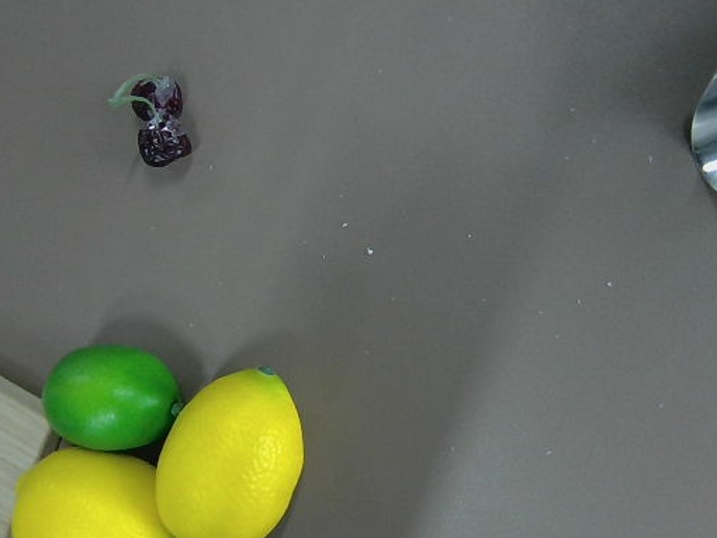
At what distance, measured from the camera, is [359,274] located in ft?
1.111

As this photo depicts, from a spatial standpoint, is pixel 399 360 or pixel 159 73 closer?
pixel 399 360

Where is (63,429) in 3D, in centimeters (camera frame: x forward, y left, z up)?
(32.2, 14.5, -7.9)

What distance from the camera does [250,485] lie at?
0.965 feet

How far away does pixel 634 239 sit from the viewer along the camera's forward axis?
1.021 ft

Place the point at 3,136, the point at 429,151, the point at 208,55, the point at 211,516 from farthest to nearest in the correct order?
the point at 3,136 → the point at 208,55 → the point at 429,151 → the point at 211,516

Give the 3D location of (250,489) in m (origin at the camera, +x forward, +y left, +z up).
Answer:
(0.294, 0.048, -0.099)

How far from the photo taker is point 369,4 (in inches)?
13.33

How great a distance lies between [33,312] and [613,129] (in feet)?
1.091

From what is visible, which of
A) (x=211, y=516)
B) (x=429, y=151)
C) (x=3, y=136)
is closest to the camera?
(x=211, y=516)

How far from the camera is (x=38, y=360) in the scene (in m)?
0.376

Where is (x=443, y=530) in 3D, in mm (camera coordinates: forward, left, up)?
(329, -42, -131)

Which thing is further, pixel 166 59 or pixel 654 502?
pixel 166 59

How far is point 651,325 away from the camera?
31.0 centimetres

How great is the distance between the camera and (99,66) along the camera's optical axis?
1.216 feet

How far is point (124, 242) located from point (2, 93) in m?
0.122

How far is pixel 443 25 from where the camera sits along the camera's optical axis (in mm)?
331

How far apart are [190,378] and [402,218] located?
14.5cm

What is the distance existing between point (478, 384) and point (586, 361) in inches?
2.08

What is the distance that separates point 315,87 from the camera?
344mm

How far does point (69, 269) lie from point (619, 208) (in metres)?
0.299

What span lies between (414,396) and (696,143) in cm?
18.1

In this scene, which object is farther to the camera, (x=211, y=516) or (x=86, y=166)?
(x=86, y=166)
